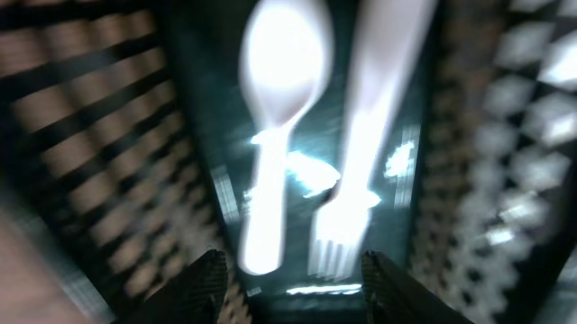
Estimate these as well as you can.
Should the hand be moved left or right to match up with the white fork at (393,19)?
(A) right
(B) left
(A) right
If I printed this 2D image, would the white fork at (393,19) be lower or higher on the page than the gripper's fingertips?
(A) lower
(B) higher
(B) higher
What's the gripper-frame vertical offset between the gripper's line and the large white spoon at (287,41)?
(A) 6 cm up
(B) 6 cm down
(A) 6 cm up
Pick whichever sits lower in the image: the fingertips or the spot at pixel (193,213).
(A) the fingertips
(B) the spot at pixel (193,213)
(A) the fingertips
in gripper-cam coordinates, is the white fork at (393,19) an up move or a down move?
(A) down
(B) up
(B) up
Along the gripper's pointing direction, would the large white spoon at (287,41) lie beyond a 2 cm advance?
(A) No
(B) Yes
(B) Yes
